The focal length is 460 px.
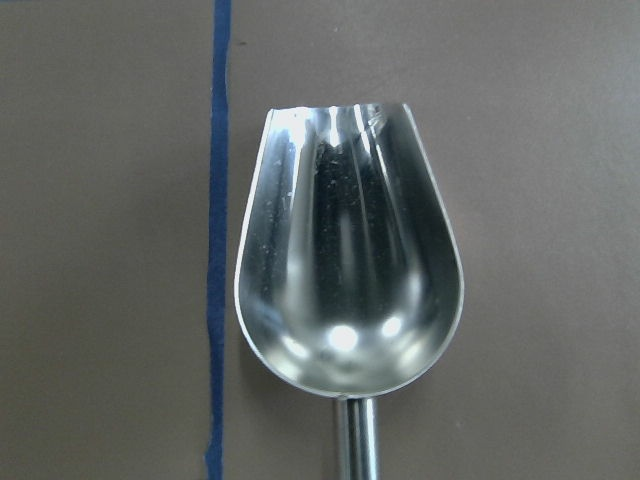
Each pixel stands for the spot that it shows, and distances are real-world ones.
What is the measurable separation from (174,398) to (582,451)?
0.207 m

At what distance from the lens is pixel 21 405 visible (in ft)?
0.783

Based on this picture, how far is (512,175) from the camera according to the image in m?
0.249

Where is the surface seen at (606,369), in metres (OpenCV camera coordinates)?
(0.145, 0.067, 0.234)

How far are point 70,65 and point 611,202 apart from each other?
0.308 metres

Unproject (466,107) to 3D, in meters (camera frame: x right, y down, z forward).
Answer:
(0.080, -0.072, 0.254)

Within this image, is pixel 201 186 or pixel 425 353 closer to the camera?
pixel 425 353

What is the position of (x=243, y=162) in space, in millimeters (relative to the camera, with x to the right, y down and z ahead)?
(-43, -42, 253)

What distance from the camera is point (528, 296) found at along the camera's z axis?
24.0 centimetres

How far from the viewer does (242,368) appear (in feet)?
0.780

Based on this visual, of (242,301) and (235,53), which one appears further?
(235,53)

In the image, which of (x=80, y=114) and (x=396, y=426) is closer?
(x=396, y=426)

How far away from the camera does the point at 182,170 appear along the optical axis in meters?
0.253

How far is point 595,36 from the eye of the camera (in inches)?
10.18

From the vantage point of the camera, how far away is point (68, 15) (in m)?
0.267

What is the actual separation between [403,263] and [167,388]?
0.448 ft

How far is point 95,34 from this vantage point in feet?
0.870

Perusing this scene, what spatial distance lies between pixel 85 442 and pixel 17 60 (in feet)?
0.706

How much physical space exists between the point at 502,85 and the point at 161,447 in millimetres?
264

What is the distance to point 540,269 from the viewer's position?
24.2 cm

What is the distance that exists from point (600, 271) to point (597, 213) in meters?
0.031
